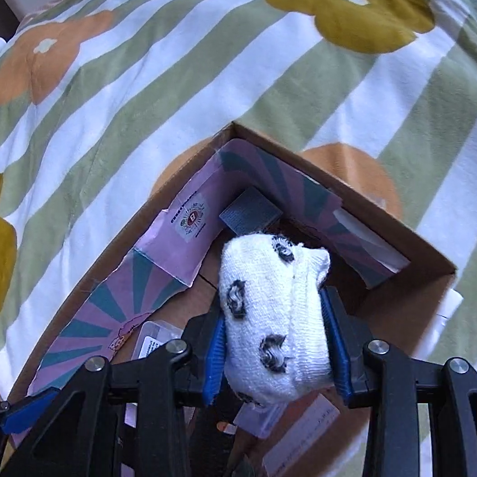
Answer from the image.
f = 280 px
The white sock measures 3 cm across.
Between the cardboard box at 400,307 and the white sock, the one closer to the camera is the white sock.
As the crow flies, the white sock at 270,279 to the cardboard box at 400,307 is 11 cm.
